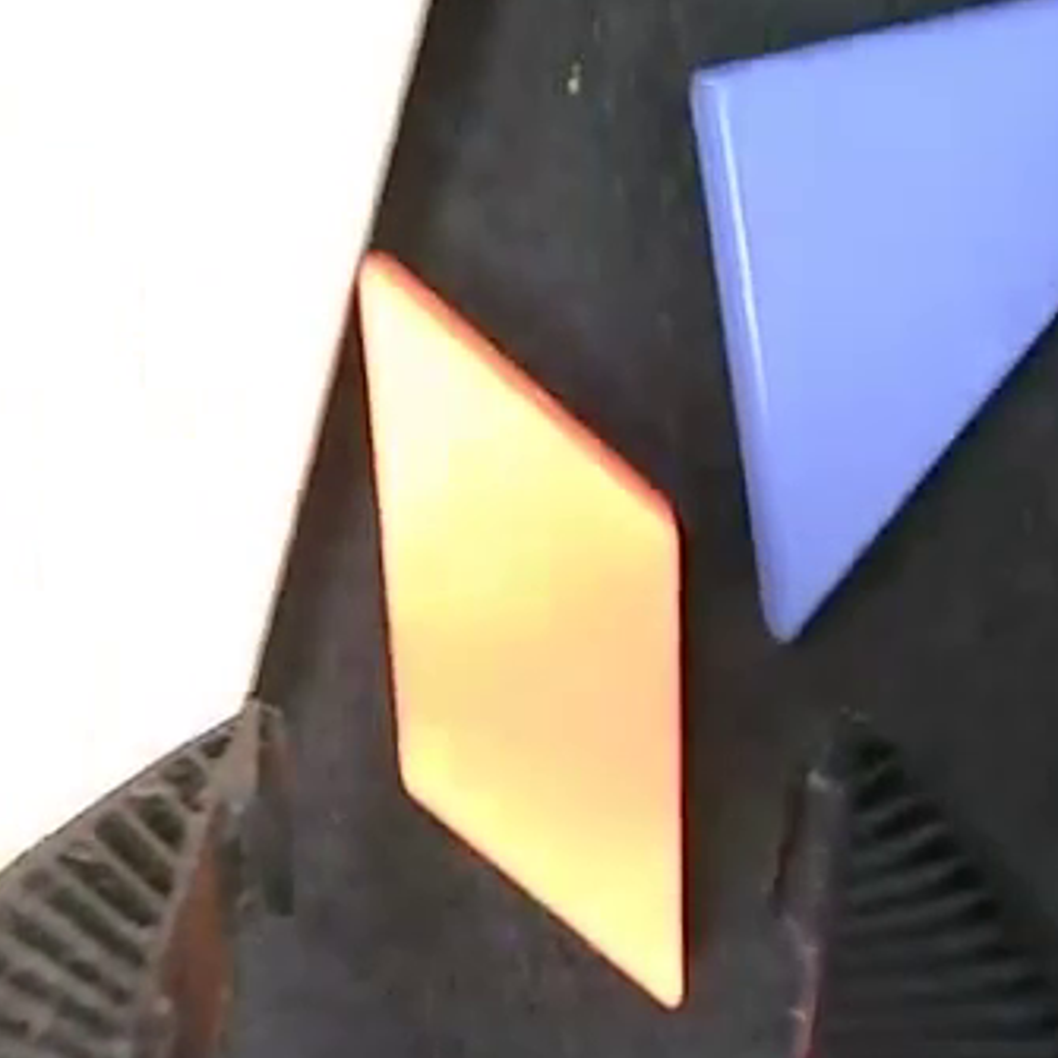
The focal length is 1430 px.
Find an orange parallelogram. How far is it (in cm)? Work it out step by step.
Position in the image: (532, 661)
Edges: (390, 643), (679, 618)
Size in the image = sqrt((679 - 390)^2 + (643 - 618)^2) = 290 px
Physical size: about 2.7 cm
Depth = focal length * physical size / size in the image = 1430 * 2.7 / 290 = 13.3 cm
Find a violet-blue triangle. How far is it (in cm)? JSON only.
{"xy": [926, 228], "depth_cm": 11.4}
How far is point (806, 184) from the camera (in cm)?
11.4
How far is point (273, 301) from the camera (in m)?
0.124
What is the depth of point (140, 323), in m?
0.125
